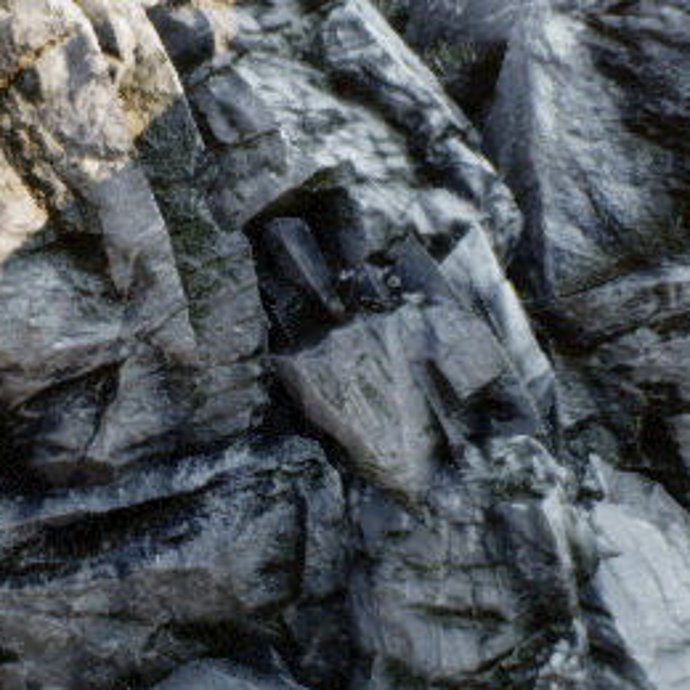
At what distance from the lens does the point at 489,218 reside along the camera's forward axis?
784 centimetres

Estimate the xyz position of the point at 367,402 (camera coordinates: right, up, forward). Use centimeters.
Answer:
(11, -43, 654)

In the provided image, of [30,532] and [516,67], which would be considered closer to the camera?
[30,532]

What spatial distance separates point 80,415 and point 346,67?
3.78 metres

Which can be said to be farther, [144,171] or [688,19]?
[688,19]

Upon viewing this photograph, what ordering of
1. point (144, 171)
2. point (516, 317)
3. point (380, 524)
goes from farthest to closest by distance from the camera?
point (516, 317)
point (380, 524)
point (144, 171)

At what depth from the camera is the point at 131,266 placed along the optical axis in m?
6.23

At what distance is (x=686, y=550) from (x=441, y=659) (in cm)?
253

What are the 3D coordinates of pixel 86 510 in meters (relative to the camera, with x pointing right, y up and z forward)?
(-1.97, -1.26, 6.19)

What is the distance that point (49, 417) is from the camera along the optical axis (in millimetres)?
6192

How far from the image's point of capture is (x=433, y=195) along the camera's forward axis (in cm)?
738

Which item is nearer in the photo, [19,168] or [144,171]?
[19,168]

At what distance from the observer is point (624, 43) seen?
29.3 feet

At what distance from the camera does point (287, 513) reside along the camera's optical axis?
672 centimetres

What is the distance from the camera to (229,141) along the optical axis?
6434 mm

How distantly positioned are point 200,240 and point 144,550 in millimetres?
2435

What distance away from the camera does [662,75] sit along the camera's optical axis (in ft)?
29.5

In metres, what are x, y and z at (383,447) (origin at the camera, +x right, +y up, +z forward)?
(0.22, -0.76, 6.57)

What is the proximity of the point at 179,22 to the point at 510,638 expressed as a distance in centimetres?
543

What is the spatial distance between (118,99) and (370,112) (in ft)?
7.42

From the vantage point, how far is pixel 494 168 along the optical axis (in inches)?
336

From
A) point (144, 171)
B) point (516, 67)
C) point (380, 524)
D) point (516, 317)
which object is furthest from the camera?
point (516, 67)

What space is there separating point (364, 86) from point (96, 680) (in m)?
5.46
